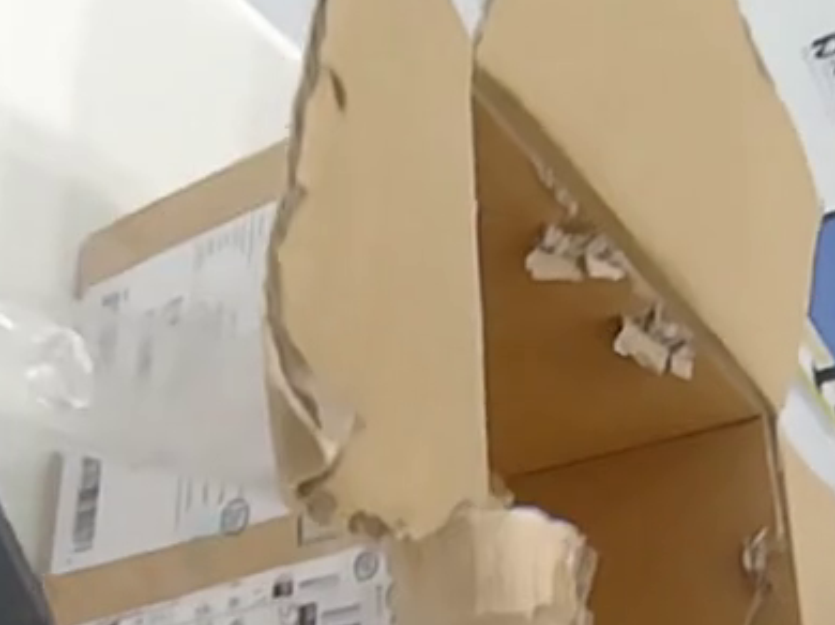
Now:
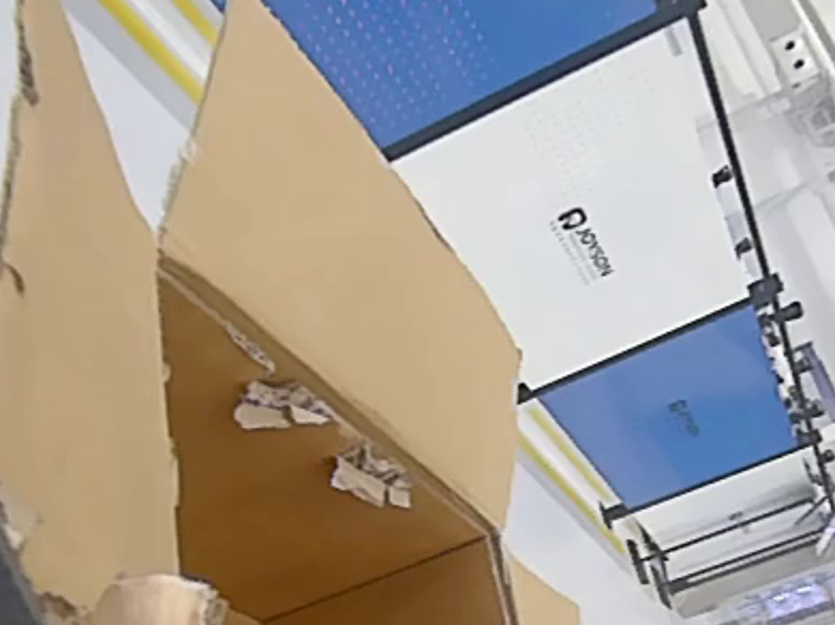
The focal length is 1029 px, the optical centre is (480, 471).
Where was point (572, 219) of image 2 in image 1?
[827, 46]
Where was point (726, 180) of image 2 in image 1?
out of view
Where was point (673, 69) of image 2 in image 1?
out of view
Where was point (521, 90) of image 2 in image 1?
out of view
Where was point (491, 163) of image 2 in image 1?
out of view
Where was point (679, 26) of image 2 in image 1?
out of view
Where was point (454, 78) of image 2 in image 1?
out of view
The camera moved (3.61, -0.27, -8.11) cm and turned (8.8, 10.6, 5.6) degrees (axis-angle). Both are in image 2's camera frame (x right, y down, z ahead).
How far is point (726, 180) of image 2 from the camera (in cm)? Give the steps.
In image 1: out of view, so can't triangulate
Depth: about 316.6 cm
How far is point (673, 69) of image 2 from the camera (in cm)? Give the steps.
In image 1: out of view, so can't triangulate
Depth: about 274.1 cm
